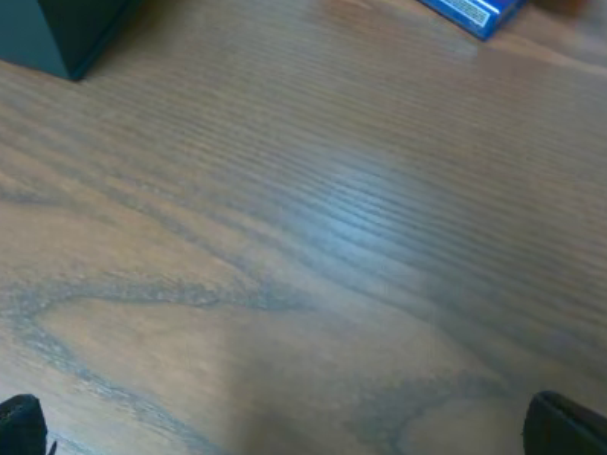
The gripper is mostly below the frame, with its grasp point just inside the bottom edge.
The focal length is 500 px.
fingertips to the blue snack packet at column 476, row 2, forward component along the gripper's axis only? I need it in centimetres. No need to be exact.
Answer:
22 cm
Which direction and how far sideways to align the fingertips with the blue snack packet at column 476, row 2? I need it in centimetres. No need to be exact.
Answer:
right by 10 cm
